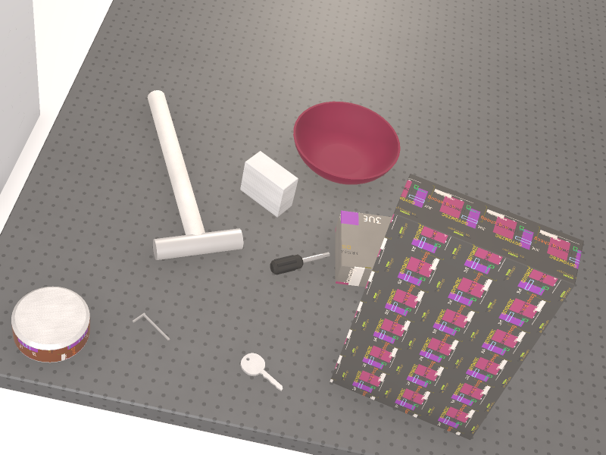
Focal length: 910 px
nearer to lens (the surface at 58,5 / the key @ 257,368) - The key @ 257,368
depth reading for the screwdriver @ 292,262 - 1.144m
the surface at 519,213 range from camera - 1.294m
